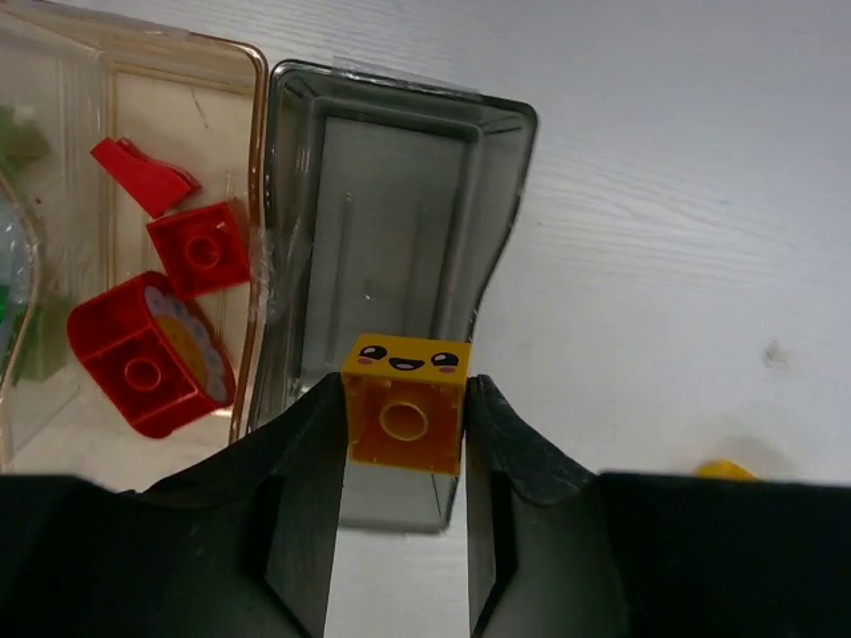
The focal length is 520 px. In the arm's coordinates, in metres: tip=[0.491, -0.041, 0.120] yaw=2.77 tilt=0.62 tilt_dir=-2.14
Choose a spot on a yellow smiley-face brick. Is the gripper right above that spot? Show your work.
Yellow smiley-face brick: at (408, 403)
Where the gripper would land: (401, 386)
Gap right in the picture ≈ 0.000 m
Gap up in the picture ≈ 0.003 m
Picture right, in the arm's axes = (cos(yaw), sin(yaw)) = (cos(2.77), sin(2.77)) = (-0.932, 0.363)
Picture up, in the arm's axes = (-sin(yaw), cos(yaw)) = (-0.363, -0.932)
Move = gap right · picture right + gap up · picture up = 0.000 · (-0.932, 0.363) + 0.003 · (-0.363, -0.932) = (-0.001, -0.003) m
Target = tip + move = (0.491, -0.041) + (-0.001, -0.003) = (0.490, -0.044) m
Distance to move = √((-0.001)² + (-0.003)²) = 0.003 m
Lined up (within 0.02 m)? 0.003 < 0.02, so yes
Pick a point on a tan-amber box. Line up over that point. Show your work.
Tan-amber box: at (148, 80)
Where the gripper would land: (401, 386)
Gap right in the picture ≈ -0.088 m
Gap up in the picture ≈ 0.094 m
Picture right, in the arm's axes = (cos(yaw), sin(yaw)) = (cos(2.77), sin(2.77)) = (-0.932, 0.363)
Picture up, in the arm's axes = (-sin(yaw), cos(yaw)) = (-0.363, -0.932)
Move = gap right · picture right + gap up · picture up = -0.088 · (-0.932, 0.363) + 0.094 · (-0.363, -0.932) = (0.048, -0.120) m
Target = tip + move = (0.491, -0.041) + (0.048, -0.120) = (0.539, -0.161) m
Distance to move = √(0.048² + (-0.120)²) = 0.129 m
Lined up to begin with (within 0.02 m)? 0.129 ≥ 0.02, so no
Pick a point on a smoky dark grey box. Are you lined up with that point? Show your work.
Smoky dark grey box: at (379, 239)
Where the gripper would land: (401, 386)
Gap right in the picture ≈ -0.001 m
Gap up in the picture ≈ 0.032 m
Picture right, in the arm's axes = (cos(yaw), sin(yaw)) = (cos(2.77), sin(2.77)) = (-0.932, 0.363)
Picture up, in the arm's axes = (-sin(yaw), cos(yaw)) = (-0.363, -0.932)
Move = gap right · picture right + gap up · picture up = -0.001 · (-0.932, 0.363) + 0.032 · (-0.363, -0.932) = (-0.011, -0.030) m
Target = tip + move = (0.491, -0.041) + (-0.011, -0.030) = (0.480, -0.071) m
Distance to move = √((-0.011)² + (-0.030)²) = 0.032 m
Lined up (within 0.02 m)? 0.032 ≥ 0.02, so no
